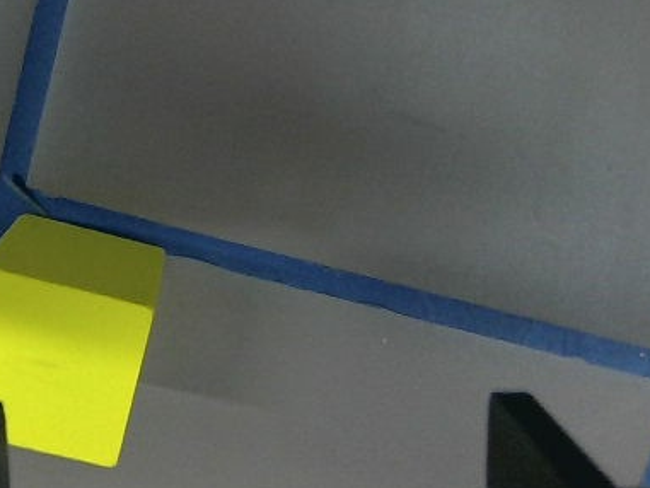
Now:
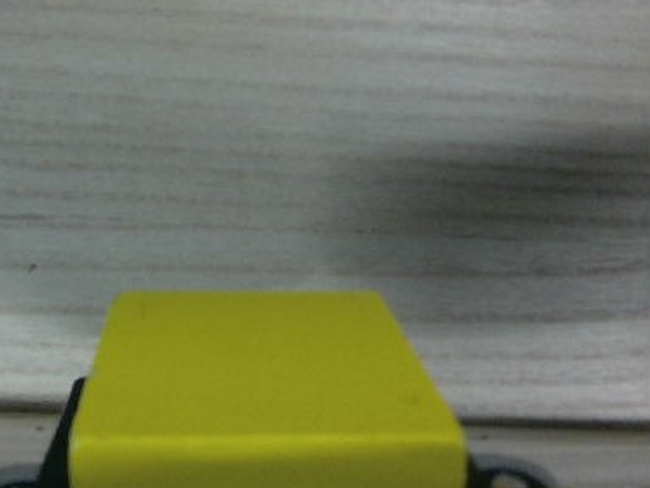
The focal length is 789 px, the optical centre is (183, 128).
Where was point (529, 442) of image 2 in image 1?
out of view
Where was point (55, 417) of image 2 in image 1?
out of view
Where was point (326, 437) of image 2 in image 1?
moved
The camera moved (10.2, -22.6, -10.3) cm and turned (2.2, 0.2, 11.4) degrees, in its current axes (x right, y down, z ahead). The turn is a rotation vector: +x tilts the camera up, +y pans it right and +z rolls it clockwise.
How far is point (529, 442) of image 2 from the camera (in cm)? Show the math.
Match in image 1: out of view, so can't triangulate
Estimated depth ≈ 16.7 cm
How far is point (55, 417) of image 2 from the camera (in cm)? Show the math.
Match in image 1: out of view, so can't triangulate
Estimated depth ≈ 17.3 cm
